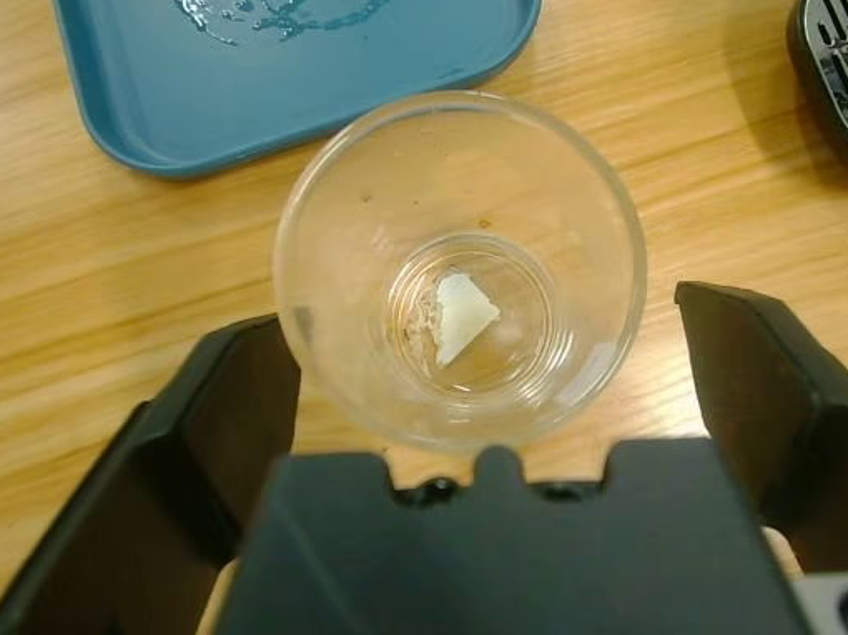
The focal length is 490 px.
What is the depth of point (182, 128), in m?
0.18
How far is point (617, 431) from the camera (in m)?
0.17
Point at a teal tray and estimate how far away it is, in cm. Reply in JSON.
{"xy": [157, 102], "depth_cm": 18.2}
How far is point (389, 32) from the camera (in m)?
0.18
